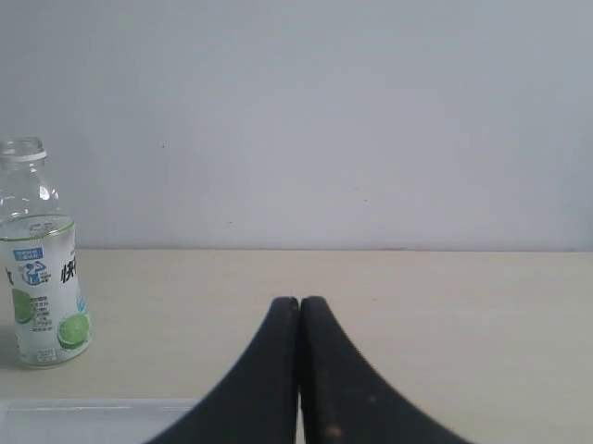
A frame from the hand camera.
camera to the bottle @ (42,277) longer than camera to point (157,30)?
A) No
B) Yes
A
For this image, is the camera closer to point (147,268) or not, when compared with the tray @ (93,421)?
A) No
B) Yes
A
Estimate, in the real 3D scene, the distance from the tray @ (93,421) to the bottle @ (42,277).
A) 0.030 metres
B) 0.063 metres
C) 0.014 metres
D) 0.131 metres
D
